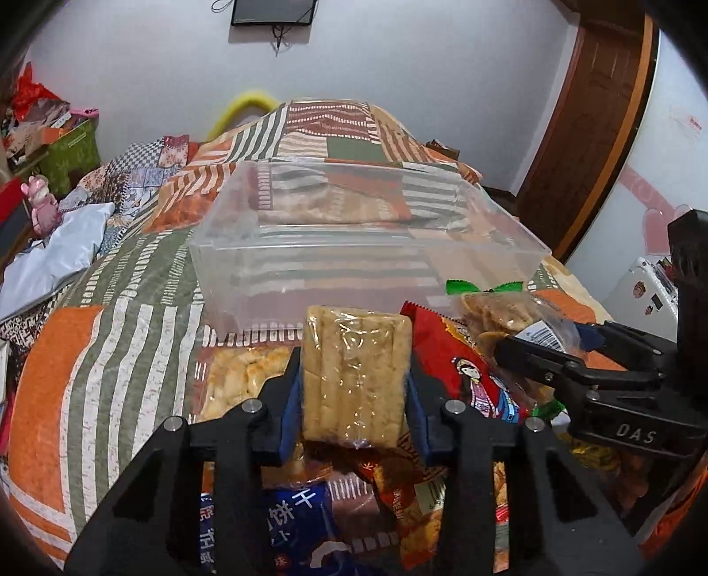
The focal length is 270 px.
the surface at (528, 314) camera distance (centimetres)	14.0
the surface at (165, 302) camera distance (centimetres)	18.0
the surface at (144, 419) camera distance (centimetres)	11.2
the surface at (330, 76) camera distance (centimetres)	113.9
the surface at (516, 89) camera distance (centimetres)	132.4
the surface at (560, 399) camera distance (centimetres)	9.0
